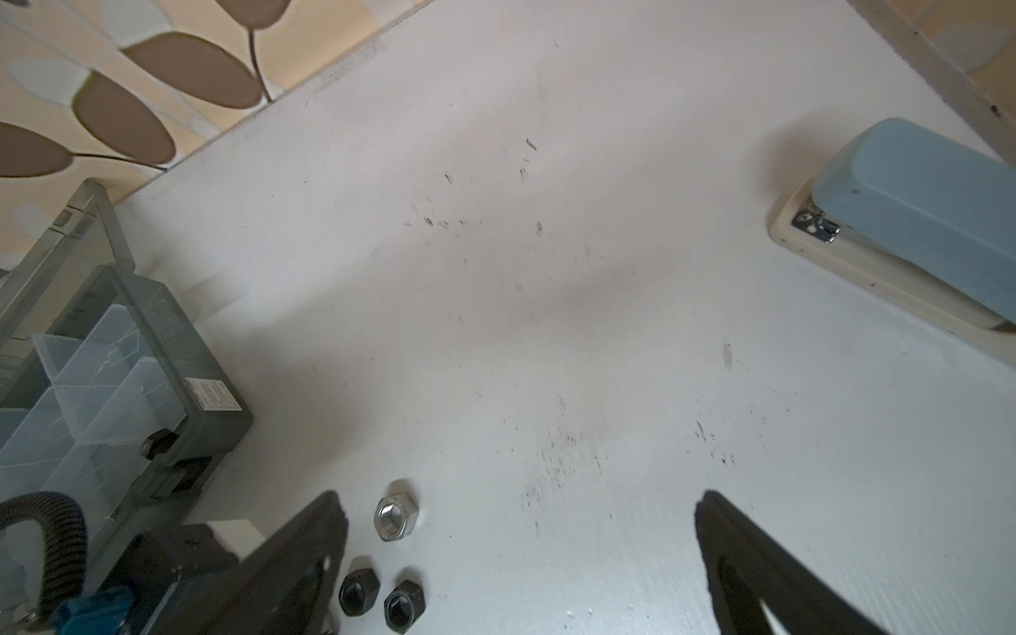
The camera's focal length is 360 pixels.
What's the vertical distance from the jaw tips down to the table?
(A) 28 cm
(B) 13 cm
(B) 13 cm
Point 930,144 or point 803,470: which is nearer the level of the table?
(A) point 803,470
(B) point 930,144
(A) point 803,470
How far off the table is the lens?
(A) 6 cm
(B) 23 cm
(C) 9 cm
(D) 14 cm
(B) 23 cm
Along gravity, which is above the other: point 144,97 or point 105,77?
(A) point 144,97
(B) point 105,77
(B) point 105,77
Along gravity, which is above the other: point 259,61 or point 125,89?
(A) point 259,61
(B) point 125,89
(B) point 125,89
